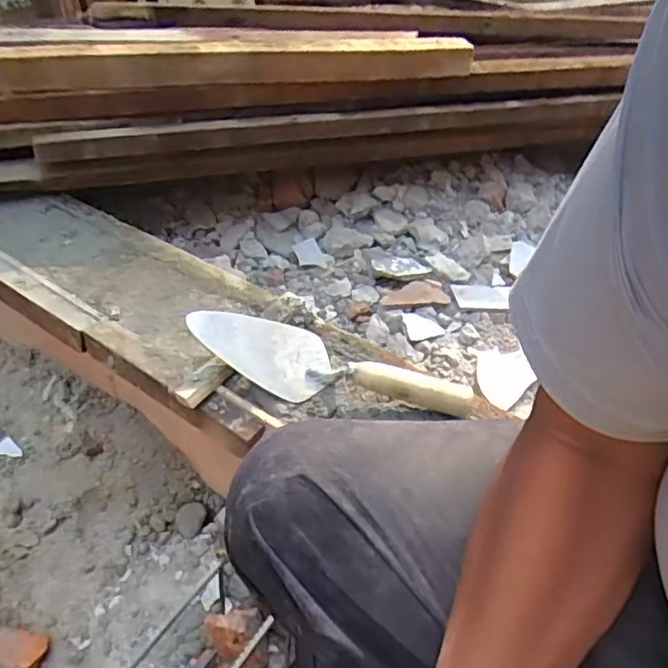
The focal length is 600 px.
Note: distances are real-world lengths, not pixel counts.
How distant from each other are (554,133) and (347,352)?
0.779 m

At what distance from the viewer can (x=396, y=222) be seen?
113.8cm

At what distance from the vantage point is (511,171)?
4.192 ft

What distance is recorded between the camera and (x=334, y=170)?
111.1 centimetres

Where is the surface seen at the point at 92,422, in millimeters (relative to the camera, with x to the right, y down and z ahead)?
(-347, 128, 851)

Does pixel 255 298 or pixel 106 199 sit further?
pixel 106 199

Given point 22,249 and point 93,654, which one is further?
point 22,249

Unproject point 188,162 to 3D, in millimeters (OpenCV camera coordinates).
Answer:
(-238, -279, 990)

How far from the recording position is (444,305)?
3.352 feet

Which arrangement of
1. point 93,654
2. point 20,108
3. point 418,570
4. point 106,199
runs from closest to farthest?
point 418,570, point 93,654, point 20,108, point 106,199

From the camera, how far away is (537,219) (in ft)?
4.024

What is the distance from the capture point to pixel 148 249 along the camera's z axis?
855 mm

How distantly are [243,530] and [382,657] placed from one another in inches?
4.87

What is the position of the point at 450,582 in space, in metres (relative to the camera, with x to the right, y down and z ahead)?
(0.076, 0.163, 0.383)

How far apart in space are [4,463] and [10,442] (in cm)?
3.4

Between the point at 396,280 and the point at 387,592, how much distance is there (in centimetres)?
71.7

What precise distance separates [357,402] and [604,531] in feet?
1.191

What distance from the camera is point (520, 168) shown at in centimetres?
130.6

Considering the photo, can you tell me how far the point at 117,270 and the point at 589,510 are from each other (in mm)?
686

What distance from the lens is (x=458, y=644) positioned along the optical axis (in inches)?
13.30

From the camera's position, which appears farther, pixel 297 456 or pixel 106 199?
pixel 106 199

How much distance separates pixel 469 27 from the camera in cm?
112.8

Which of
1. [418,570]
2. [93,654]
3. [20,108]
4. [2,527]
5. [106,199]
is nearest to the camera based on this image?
[418,570]
